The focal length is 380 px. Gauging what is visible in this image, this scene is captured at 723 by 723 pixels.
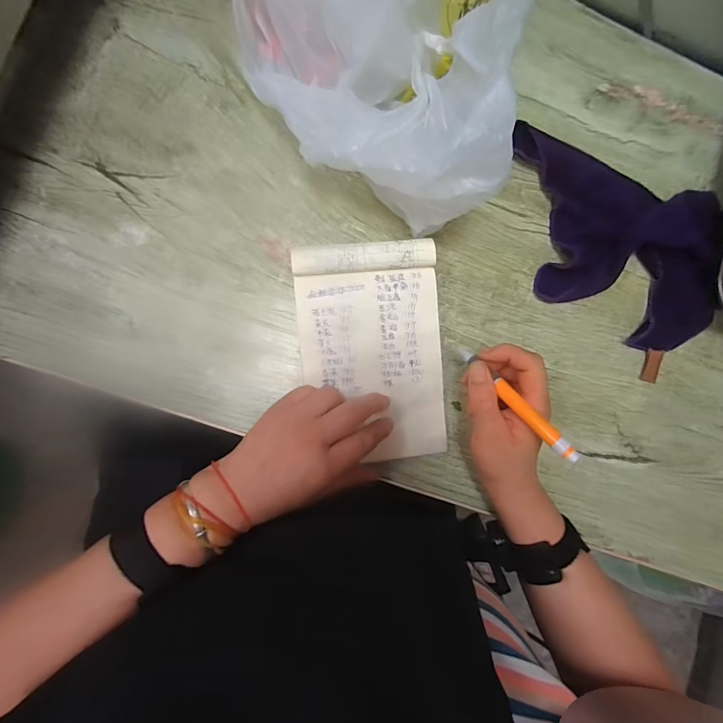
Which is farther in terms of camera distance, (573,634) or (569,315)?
(569,315)

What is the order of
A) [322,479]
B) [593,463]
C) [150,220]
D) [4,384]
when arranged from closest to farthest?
[322,479]
[150,220]
[593,463]
[4,384]

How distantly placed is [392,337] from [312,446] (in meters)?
0.124

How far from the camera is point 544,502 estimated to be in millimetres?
325

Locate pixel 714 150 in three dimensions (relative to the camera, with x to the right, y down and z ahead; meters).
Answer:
(0.407, -0.244, 0.415)

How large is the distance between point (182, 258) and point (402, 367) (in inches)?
8.87

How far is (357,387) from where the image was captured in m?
0.357

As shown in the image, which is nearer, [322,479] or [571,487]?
[322,479]

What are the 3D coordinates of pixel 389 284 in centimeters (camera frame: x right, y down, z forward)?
(2.6, -7.1, 34.5)

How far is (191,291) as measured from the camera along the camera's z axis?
351 millimetres

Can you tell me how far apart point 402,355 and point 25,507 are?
5.286 feet

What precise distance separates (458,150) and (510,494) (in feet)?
0.877

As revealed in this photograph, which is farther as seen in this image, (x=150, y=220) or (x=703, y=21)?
(x=703, y=21)

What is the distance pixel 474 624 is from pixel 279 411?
199 mm

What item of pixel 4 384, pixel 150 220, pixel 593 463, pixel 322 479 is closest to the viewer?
pixel 322 479

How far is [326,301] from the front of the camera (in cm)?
34.2

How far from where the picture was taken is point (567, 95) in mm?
395

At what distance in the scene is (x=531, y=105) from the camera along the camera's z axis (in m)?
0.387

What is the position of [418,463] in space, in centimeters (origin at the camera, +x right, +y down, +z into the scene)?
(5.6, 9.8, 37.0)

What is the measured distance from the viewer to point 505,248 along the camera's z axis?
381mm

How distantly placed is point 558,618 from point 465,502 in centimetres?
11.3

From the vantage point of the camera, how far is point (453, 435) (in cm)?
37.2

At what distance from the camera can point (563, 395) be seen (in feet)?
1.258
